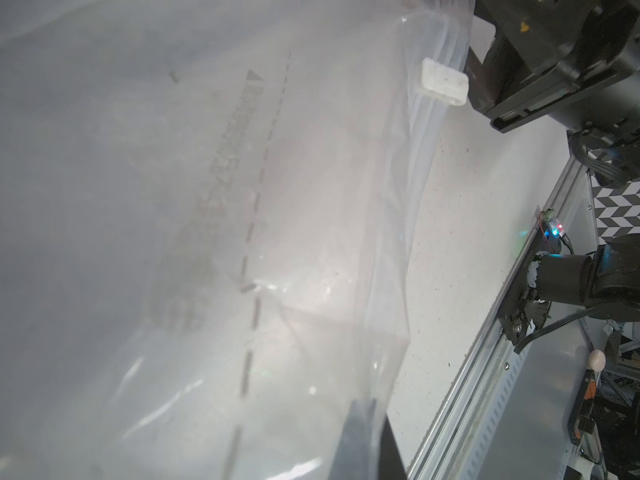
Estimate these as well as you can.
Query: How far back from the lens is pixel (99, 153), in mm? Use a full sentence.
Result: Judging by eye, pixel (99, 153) is 124 millimetres from the camera.
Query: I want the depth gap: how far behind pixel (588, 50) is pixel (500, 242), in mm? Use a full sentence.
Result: The range offset of pixel (500, 242) beyond pixel (588, 50) is 216 millimetres.
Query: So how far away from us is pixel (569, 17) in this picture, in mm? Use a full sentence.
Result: The distance between the lens and pixel (569, 17) is 112 millimetres.
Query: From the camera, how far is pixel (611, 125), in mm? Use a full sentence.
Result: Judging by eye, pixel (611, 125) is 145 millimetres from the camera.
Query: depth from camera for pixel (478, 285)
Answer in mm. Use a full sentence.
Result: From the lens, pixel (478, 285) is about 307 millimetres away.
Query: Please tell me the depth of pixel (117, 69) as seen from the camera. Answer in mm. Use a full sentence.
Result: The camera sees pixel (117, 69) at a depth of 126 millimetres.
